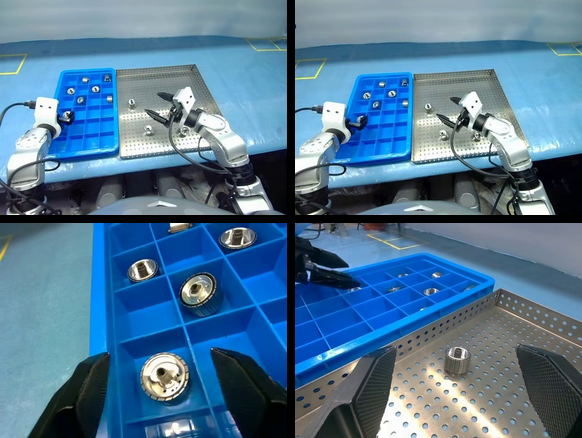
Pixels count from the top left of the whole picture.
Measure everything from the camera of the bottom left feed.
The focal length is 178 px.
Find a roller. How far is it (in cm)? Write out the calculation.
Position in the image: (165, 377)
Edges: (140, 376), (189, 376)
Size in the image = 189 − 140 = 49 px
True size ≈ 3.5 cm
Distance from the camera = focal length × true size / size in the image = 178 × 3.5 / 49 = 12.7 cm
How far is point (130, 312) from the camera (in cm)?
19.0
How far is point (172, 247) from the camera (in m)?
0.191
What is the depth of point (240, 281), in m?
0.138
